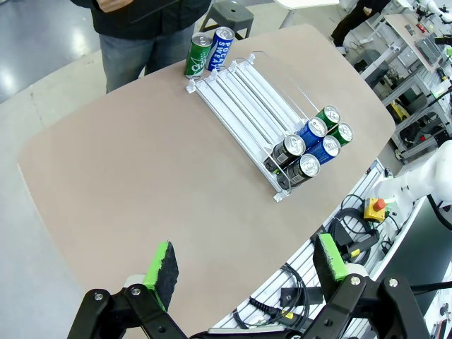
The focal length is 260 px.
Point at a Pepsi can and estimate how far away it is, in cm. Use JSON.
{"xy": [327, 150], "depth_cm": 54.1}
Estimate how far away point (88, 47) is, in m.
1.62
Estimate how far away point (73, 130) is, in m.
0.53
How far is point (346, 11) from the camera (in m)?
3.10
